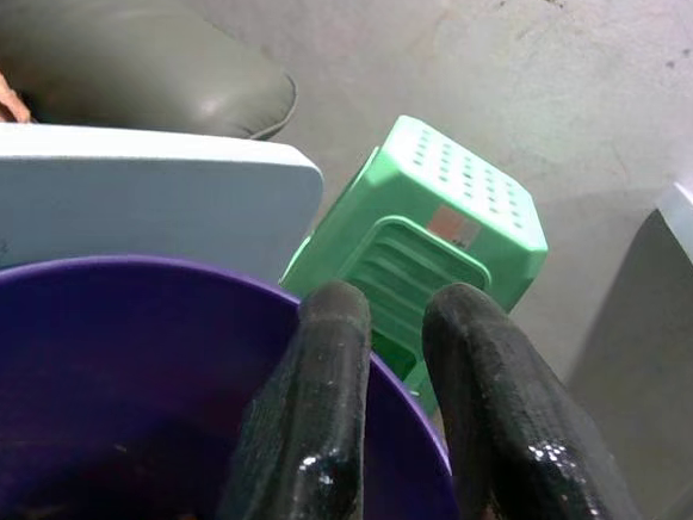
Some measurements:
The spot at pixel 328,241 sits 63.8 cm from the camera.
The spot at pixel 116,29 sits 55.1 cm from the camera.
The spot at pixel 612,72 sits 77.8 cm from the camera.
